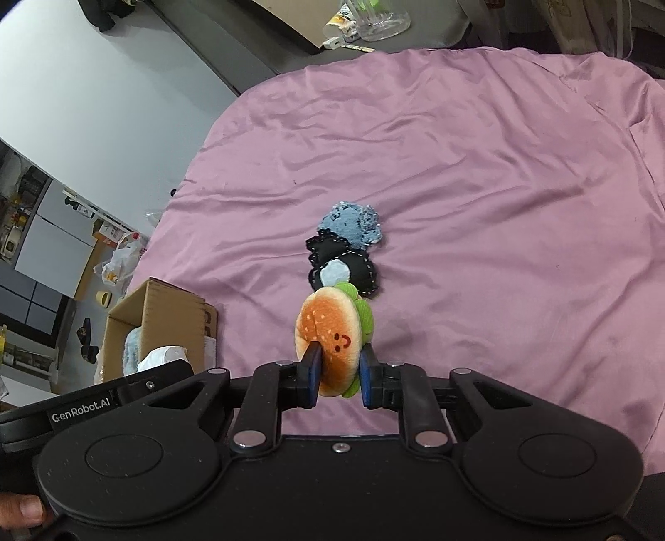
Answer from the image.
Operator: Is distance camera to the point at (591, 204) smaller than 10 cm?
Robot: no
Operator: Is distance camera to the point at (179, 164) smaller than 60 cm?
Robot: no
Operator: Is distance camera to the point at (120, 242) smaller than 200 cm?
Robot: yes
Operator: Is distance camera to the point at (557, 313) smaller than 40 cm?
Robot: yes
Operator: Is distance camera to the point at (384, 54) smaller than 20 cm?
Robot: no
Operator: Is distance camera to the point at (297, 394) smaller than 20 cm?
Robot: yes
